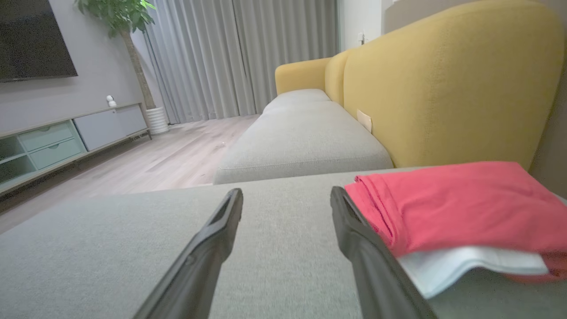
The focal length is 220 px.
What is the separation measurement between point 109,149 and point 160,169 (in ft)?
5.12

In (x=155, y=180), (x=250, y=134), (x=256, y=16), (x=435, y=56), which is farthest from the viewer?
(x=256, y=16)

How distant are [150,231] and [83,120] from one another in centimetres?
246.2

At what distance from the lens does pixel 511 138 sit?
488 mm

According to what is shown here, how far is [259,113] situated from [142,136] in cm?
184.3

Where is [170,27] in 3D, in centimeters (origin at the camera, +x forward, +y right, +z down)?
(330.8, -176.1, -232.6)

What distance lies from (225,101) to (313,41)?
5.617 ft

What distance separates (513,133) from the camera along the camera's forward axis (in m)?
0.48

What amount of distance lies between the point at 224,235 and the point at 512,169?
328 millimetres

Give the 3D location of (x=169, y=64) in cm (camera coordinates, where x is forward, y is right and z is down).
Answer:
(355.2, -188.7, -185.9)

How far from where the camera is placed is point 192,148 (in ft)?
7.49

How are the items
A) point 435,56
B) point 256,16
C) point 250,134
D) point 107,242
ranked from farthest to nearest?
point 256,16, point 250,134, point 435,56, point 107,242

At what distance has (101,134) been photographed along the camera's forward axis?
219.0 centimetres

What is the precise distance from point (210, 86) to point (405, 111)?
370.5 centimetres

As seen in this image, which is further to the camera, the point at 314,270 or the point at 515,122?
the point at 515,122

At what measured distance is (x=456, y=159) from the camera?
51.7 cm

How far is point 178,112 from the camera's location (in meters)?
3.89

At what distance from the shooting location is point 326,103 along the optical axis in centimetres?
141.1

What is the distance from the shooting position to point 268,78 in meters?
3.57

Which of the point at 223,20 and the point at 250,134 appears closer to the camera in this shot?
the point at 250,134

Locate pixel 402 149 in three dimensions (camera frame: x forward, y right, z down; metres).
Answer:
(0.615, 0.336, -0.077)

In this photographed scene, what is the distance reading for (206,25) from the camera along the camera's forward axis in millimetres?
3276

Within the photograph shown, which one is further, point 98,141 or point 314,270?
point 98,141
